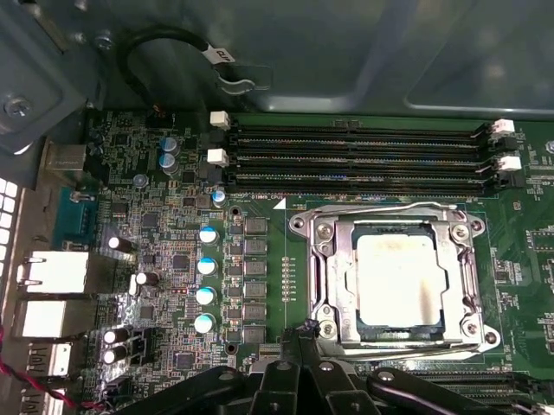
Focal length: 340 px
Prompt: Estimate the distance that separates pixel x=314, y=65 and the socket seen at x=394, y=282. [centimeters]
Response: 11.0 cm

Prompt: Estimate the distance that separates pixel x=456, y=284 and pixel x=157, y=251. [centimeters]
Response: 15.0 cm

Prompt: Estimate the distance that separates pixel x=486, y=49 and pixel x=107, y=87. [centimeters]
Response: 17.4 cm

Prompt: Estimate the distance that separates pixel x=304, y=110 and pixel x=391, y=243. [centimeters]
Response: 8.8 cm

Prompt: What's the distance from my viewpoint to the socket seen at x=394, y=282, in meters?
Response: 0.165 m

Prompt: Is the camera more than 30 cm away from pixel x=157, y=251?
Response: no

